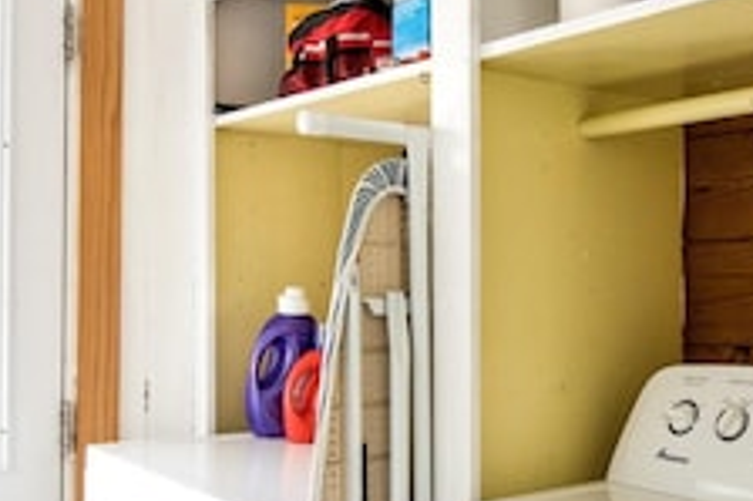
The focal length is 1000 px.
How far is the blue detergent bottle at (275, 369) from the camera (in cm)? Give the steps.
Opposite edges: (306, 293), (251, 433)
True span ~ 32.2 cm
Apparent span = sqrt((306 - 251)**2 + (433 - 293)**2) = 150 px
Distance from the camera = focal length * true span / apparent span = 1000 * 32.2 / 150 = 214.7 cm
